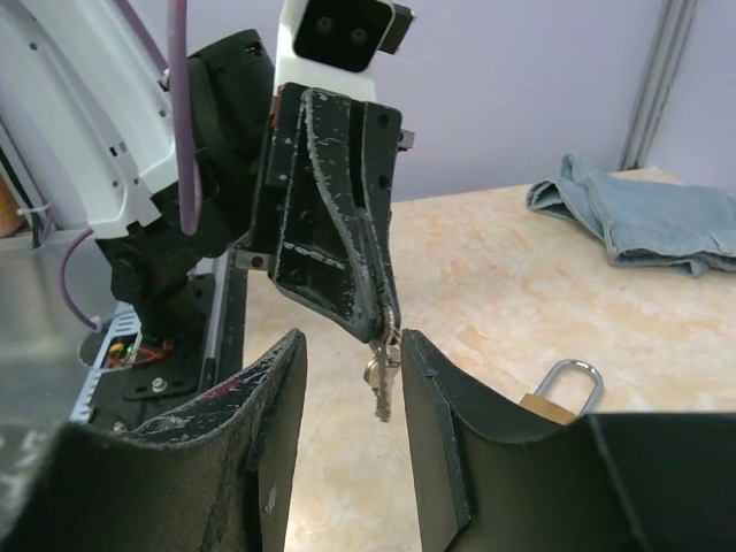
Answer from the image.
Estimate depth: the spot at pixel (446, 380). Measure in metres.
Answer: Approx. 0.098 metres
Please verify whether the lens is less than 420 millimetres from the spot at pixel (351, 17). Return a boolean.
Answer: True
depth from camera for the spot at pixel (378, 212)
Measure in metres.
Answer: Approx. 0.207 metres
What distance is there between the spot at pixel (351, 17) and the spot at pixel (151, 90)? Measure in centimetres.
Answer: Approx. 17.3 centimetres
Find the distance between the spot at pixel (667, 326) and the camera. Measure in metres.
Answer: Approx. 0.472 metres
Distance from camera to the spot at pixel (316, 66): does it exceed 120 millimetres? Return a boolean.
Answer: True
